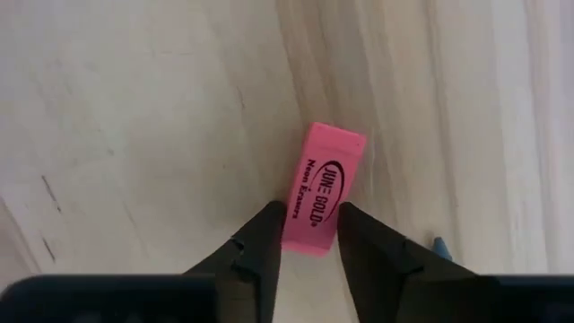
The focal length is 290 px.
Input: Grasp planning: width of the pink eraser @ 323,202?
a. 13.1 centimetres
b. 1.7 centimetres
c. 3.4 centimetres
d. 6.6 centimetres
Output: b. 1.7 centimetres
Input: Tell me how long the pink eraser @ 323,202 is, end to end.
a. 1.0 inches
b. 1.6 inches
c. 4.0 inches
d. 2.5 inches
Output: b. 1.6 inches
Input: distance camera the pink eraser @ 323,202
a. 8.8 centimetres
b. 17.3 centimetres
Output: a. 8.8 centimetres
